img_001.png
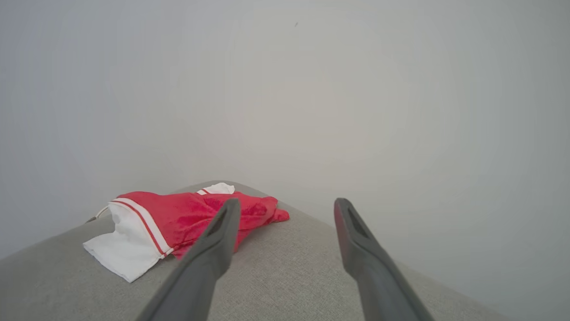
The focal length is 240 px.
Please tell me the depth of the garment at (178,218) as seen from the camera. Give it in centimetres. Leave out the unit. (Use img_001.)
32.9
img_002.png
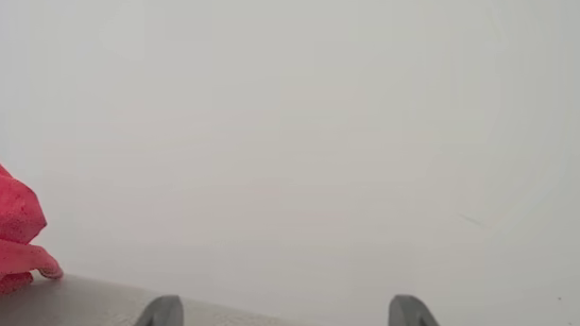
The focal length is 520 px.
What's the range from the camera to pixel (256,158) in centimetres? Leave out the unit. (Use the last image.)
47.9
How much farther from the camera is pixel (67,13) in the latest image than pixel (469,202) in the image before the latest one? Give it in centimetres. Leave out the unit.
10.3
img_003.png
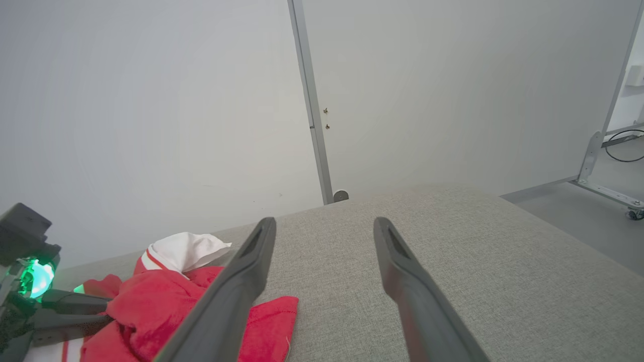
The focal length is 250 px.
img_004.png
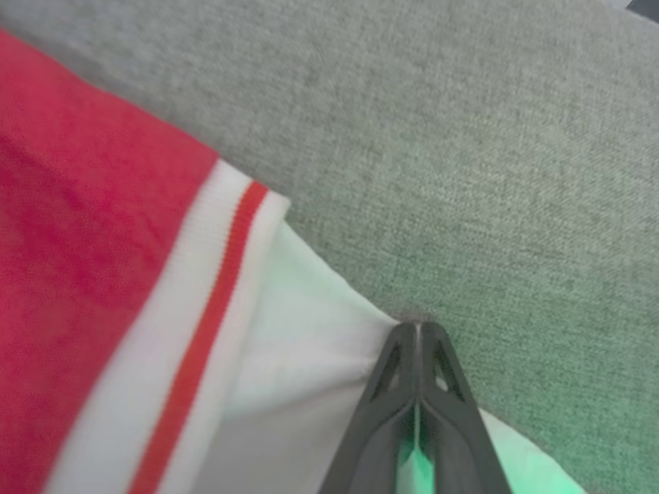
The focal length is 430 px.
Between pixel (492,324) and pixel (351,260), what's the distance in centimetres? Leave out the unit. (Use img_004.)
3.7
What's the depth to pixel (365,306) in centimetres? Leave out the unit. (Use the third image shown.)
22.5
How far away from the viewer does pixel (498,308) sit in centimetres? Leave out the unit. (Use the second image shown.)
44.7
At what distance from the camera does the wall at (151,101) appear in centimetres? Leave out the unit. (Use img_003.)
45.4
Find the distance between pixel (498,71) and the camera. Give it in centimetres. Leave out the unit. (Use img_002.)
39.5
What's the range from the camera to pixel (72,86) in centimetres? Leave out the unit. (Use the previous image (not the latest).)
41.4
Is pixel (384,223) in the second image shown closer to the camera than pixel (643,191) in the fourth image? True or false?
false
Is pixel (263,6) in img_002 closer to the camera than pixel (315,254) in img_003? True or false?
false
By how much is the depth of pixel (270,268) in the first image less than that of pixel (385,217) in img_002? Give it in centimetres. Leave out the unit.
13.6
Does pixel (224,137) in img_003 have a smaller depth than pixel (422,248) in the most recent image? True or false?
false
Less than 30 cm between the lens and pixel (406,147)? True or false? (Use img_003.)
false
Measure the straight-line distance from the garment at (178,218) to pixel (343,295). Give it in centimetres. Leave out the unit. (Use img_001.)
23.8
